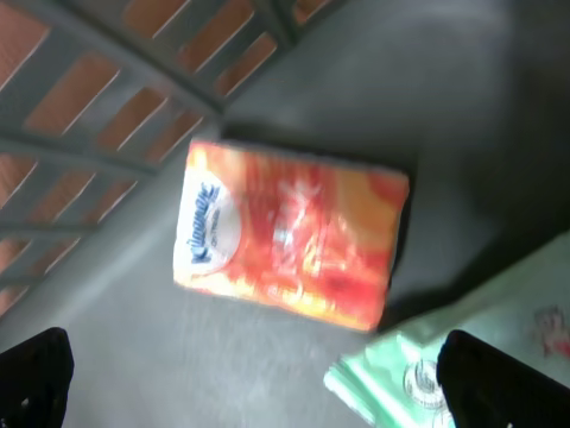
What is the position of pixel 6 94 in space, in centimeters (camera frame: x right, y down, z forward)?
(-6.0, -2.6, 7.8)

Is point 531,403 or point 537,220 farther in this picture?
point 537,220

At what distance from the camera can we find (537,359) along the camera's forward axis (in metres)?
0.117

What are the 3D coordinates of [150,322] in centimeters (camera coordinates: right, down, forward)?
(-6.0, 4.8, 16.7)

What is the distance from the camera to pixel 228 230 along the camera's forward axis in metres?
0.130

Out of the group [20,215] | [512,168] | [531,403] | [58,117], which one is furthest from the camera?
[512,168]

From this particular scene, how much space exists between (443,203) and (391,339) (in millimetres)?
51

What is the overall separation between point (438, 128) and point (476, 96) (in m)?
0.016

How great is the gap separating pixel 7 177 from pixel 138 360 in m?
0.104

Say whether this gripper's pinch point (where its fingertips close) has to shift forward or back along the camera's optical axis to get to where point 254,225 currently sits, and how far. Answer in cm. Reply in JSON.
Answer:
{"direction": "forward", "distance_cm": 3.3}

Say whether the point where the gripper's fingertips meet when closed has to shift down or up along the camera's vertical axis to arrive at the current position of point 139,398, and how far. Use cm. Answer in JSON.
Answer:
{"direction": "down", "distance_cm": 5.0}

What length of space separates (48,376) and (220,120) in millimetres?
101

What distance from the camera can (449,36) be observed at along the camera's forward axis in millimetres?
138

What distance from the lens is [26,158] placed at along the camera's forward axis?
97 mm

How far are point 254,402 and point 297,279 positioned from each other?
6.5 centimetres

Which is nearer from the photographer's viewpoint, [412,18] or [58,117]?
[58,117]

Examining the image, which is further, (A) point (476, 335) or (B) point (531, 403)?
(A) point (476, 335)

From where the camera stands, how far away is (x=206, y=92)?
12.7cm

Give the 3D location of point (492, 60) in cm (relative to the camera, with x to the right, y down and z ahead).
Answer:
(6.9, -5.2, 13.6)

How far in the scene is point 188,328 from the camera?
6.42 inches

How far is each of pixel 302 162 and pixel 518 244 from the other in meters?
0.078

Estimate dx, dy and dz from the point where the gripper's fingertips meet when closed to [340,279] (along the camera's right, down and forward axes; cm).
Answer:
(2.6, -1.3, 3.1)

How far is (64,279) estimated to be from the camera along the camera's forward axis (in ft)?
0.547

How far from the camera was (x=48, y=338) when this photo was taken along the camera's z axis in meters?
0.082

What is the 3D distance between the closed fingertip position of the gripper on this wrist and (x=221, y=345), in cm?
7.1

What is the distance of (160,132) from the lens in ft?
0.424

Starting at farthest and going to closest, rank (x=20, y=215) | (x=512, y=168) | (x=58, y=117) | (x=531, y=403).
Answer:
1. (x=512, y=168)
2. (x=20, y=215)
3. (x=58, y=117)
4. (x=531, y=403)
